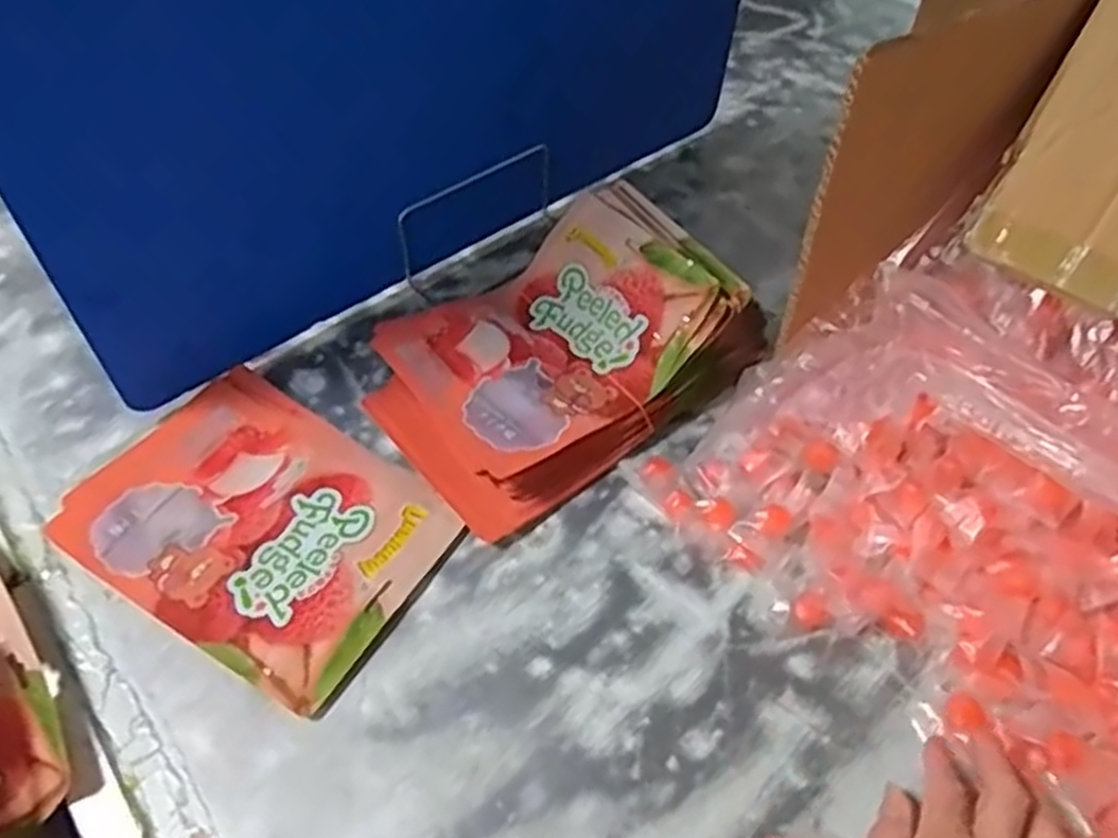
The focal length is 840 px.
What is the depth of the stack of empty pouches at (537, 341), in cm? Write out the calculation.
Edge pixels: (409, 463), (711, 251)
True size ≈ 26.0 cm
Size in pixels = √((711 - 409)² + (463 - 251)²) = 369 px
Distance from the camera = focal length × true size / size in pixels = 840 × 26.0 / 369 = 59.2 cm
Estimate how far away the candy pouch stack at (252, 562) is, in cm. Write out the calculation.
Edge pixels: (113, 459), (377, 640)
True size ≈ 20.9 cm
Size in pixels = √((377 - 113)² + (640 - 459)²) = 320 px
Distance from the camera = focal length × true size / size in pixels = 840 × 20.9 / 320 = 54.9 cm
